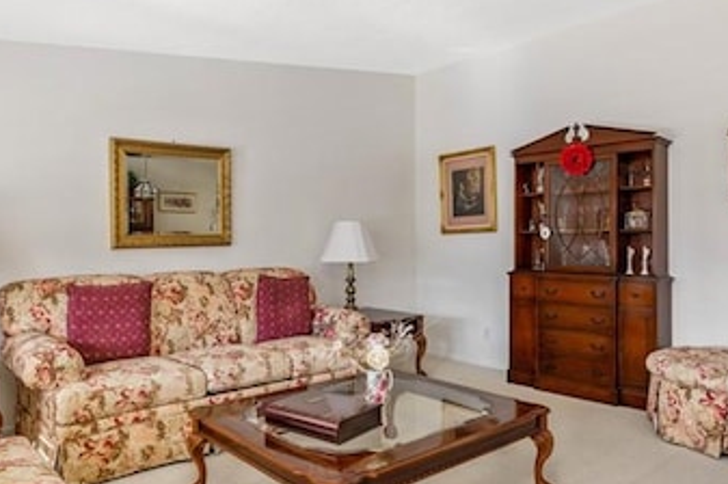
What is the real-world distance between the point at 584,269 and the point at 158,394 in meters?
2.94

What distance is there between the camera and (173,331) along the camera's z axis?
3837mm

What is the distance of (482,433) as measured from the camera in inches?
95.0

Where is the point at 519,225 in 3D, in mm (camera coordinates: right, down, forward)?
(1169, -124, 4740)

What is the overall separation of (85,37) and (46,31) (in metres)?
0.24

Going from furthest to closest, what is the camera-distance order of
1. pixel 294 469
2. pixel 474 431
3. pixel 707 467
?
1. pixel 707 467
2. pixel 474 431
3. pixel 294 469

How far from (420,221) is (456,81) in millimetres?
1300

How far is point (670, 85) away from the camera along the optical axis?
4.10 metres

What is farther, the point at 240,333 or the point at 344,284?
the point at 344,284

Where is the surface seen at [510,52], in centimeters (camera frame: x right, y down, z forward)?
(115, -151, 495)

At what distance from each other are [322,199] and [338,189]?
0.19m

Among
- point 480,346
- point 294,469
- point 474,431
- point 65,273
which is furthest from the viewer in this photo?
point 480,346

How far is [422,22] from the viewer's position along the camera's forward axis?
413cm

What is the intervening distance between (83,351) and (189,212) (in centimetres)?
132

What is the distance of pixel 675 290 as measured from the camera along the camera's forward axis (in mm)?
4110

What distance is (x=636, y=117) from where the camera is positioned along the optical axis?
4280 millimetres

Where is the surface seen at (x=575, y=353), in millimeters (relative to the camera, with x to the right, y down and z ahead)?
(1436, 762, 4288)

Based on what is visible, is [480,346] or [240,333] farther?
[480,346]

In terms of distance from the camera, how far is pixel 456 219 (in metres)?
5.42

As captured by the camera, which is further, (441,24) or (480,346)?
(480,346)

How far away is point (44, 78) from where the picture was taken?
149 inches

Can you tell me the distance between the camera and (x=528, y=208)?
4.80m

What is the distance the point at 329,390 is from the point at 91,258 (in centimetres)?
209
